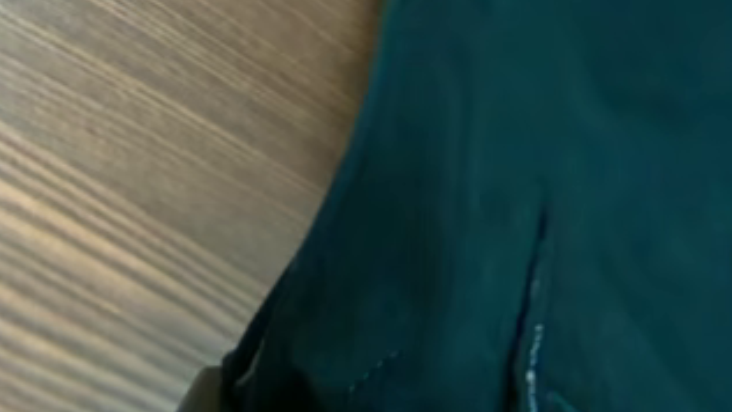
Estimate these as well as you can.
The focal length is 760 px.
If I'm looking through this camera, how far away is the point at (251, 239)? Roughly is fine.
275 mm
From the viewpoint of this shot, is the point at (378, 341) under 360 mm away?
Yes
Please tell me the depth of the point at (142, 186) as seen from the camera. Roughly is fine.
250 mm
